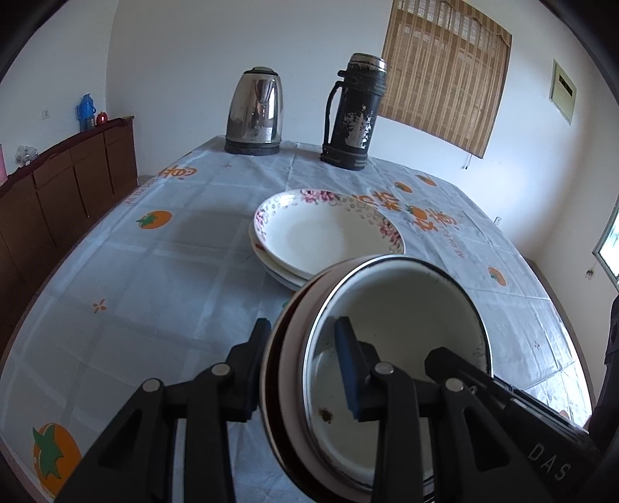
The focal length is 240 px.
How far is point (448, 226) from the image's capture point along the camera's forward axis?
45.8cm

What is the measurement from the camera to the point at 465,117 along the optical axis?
139.2 centimetres

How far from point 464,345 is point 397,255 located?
69mm

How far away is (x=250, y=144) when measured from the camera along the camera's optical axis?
1.821 ft

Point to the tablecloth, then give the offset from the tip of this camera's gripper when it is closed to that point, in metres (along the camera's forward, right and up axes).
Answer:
(155, 290), offset (0.082, -0.154, 0.008)

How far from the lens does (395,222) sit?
40.9 centimetres

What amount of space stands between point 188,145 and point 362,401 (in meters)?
2.29

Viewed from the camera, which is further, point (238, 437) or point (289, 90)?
point (289, 90)

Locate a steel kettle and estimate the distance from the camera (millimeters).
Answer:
[255, 112], 512 millimeters

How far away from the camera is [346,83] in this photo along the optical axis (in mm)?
460

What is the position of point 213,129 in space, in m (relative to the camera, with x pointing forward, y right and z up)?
(1.682, -0.761, 1.151)

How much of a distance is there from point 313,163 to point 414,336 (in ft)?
1.82

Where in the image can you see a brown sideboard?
(58, 186)

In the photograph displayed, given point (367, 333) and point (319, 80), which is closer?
point (367, 333)

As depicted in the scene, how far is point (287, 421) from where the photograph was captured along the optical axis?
62mm

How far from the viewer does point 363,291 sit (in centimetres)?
10.8

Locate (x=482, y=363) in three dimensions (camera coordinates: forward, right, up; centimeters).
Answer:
(9.3, 9.8, -5.4)

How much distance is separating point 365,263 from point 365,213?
0.780 feet

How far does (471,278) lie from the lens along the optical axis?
1.067 ft

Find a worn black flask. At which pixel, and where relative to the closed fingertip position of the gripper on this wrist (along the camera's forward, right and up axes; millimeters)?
(354, 112), offset (368, 131, 418)
